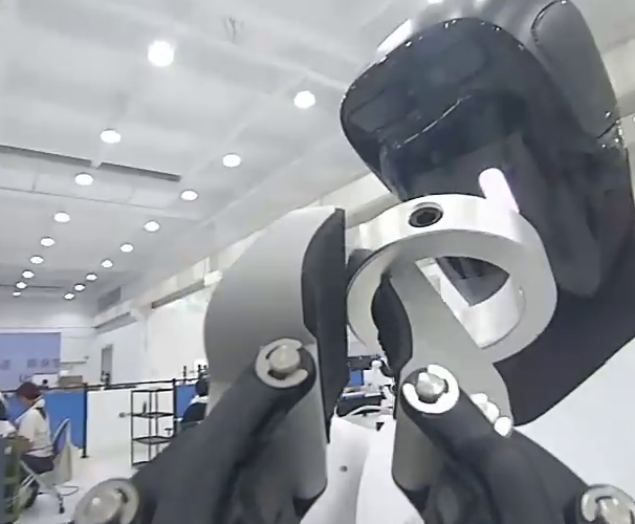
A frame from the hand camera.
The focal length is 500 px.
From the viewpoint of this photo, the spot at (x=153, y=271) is 850 cm away.
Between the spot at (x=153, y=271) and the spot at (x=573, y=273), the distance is 868 cm.
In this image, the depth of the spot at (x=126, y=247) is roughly 849 cm.
